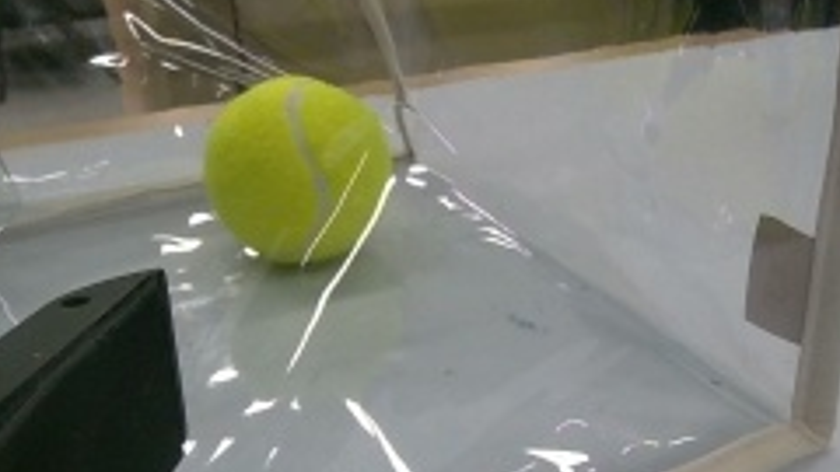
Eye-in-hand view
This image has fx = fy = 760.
the fuzzy yellow-green tennis ball how wide
Answer in a sentence. -> The span of the fuzzy yellow-green tennis ball from edge to edge is 2.6 inches.
